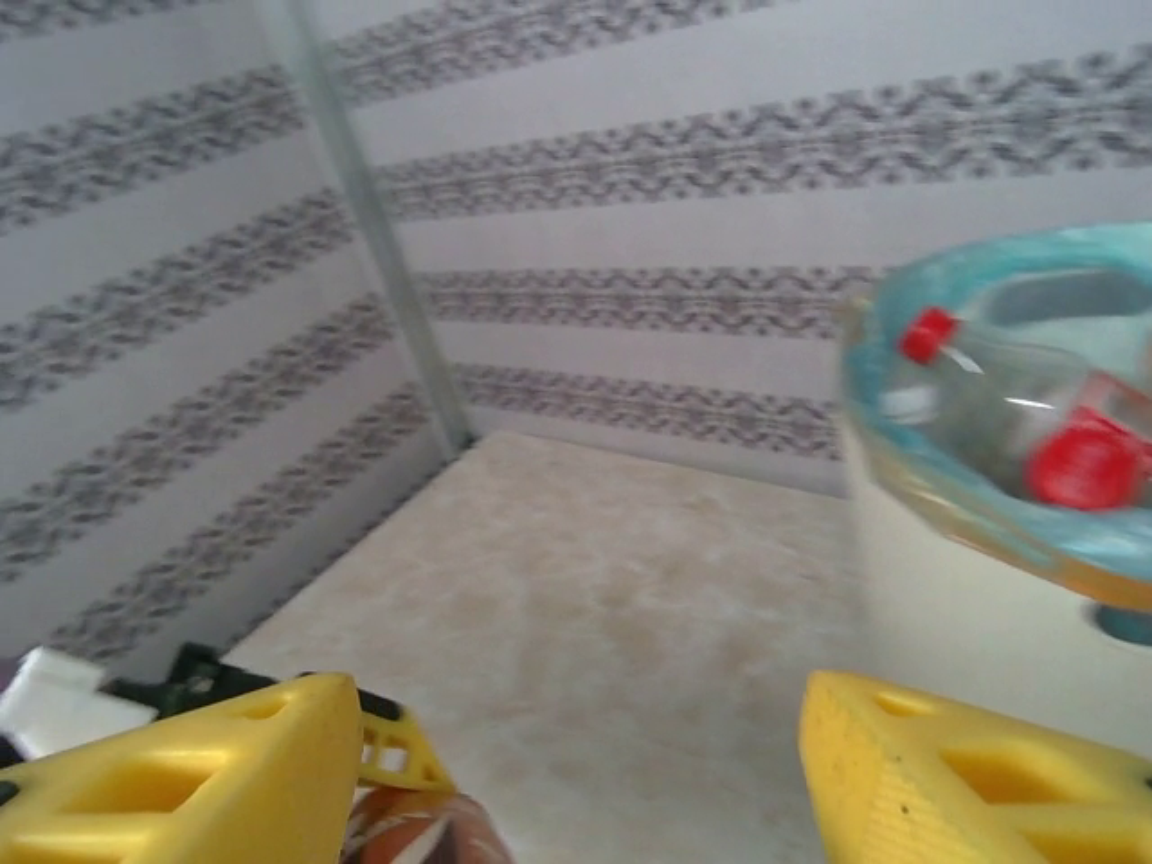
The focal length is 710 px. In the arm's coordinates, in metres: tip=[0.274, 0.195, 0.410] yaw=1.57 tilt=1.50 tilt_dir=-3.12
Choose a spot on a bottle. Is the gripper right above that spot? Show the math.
Bottle: at (1034, 395)
Where the gripper would land: below the picture
Offset right in the picture ≈ 0.208 m
Offset up in the picture ≈ 0.263 m
Picture right, in the arm's axes = (cos(yaw), sin(yaw)) = (cos(1.57), sin(1.57)) = (0.001, 1.000)
Picture up, in the arm's axes = (-sin(yaw), cos(yaw)) = (-1.000, 0.001)
Move = offset right × picture right + offset up × picture up = 0.208 × (0.001, 1.000) + 0.263 × (-1.000, 0.001) = (-0.263, 0.208) m
New position = tip + move = (0.274, 0.195) + (-0.263, 0.208) = (0.011, 0.403) m
Distance to move = √((-0.263)² + 0.208²) = 0.335 m
Lined up (within 0.02 m)? 0.335 ≥ 0.02, so no
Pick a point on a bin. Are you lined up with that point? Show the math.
Bin: at (994, 625)
Where the gripper would land: below the picture
Offset right in the picture ≈ 0.124 m
Offset up in the picture ≈ 0.135 m
Picture right, in the arm's axes = (cos(yaw), sin(yaw)) = (cos(1.57), sin(1.57)) = (0.001, 1.000)
Picture up, in the arm's axes = (-sin(yaw), cos(yaw)) = (-1.000, 0.001)
Move = offset right × picture right + offset up × picture up = 0.124 × (0.001, 1.000) + 0.135 × (-1.000, 0.001) = (-0.135, 0.124) m
New position = tip + move = (0.274, 0.195) + (-0.135, 0.124) = (0.139, 0.319) m
Distance to move = √((-0.135)² + 0.124²) = 0.183 m
Lined up (within 0.02 m)? 0.183 ≥ 0.02, so no
